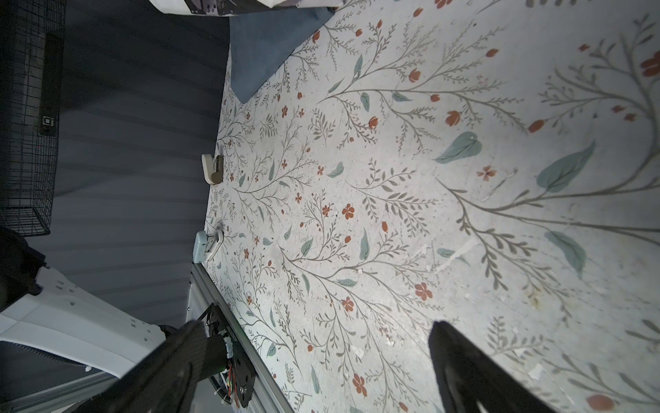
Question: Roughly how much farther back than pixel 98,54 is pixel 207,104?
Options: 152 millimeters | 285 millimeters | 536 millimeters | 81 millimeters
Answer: 152 millimeters

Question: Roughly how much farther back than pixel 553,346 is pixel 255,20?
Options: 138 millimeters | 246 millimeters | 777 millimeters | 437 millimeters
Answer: 246 millimeters

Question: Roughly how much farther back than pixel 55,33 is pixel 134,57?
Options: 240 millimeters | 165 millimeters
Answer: 165 millimeters

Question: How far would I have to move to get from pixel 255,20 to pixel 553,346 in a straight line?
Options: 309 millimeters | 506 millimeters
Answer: 506 millimeters

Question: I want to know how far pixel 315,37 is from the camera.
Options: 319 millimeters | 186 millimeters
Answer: 319 millimeters

